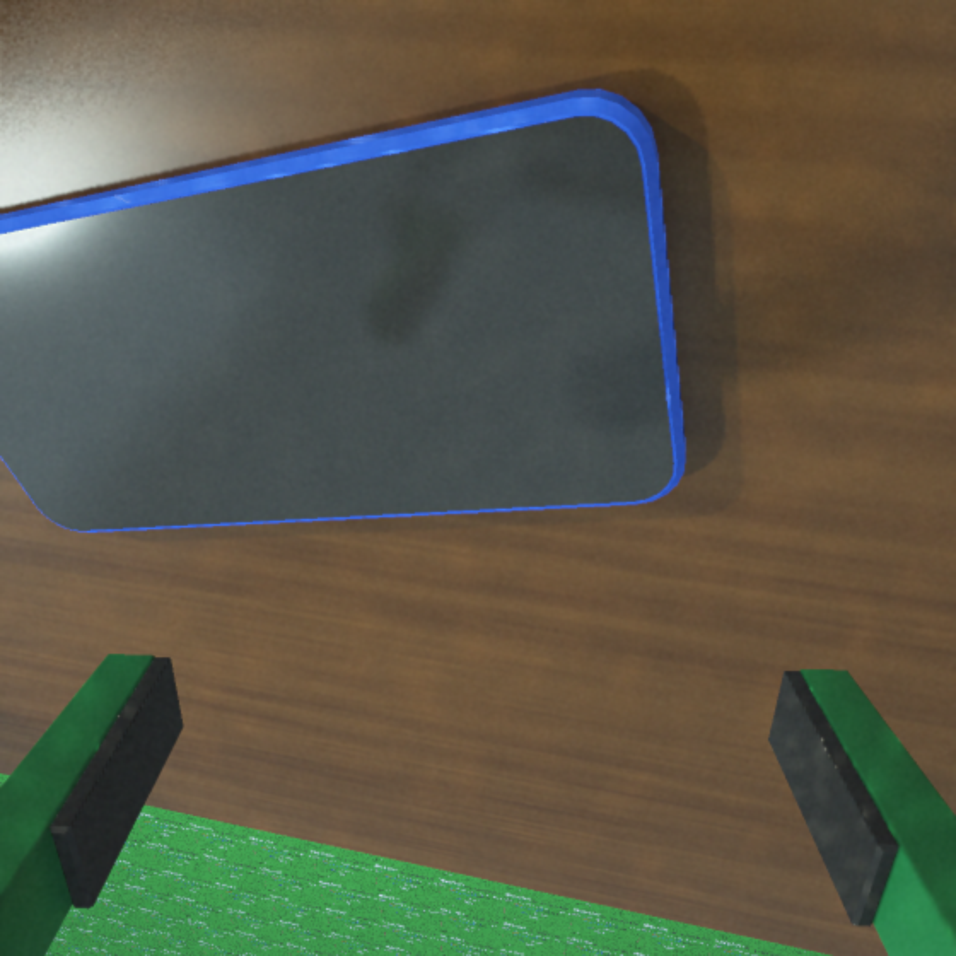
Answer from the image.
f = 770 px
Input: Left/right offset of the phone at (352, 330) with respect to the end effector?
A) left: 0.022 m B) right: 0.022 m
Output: A
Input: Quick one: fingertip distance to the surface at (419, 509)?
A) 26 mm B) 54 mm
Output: B
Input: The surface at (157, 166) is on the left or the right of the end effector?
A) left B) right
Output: A
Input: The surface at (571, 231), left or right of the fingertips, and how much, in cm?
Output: right: 1.4 cm
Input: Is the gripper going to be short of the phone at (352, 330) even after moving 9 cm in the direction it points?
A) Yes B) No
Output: B
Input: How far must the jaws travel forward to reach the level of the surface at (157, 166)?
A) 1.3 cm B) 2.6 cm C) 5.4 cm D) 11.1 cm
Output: C
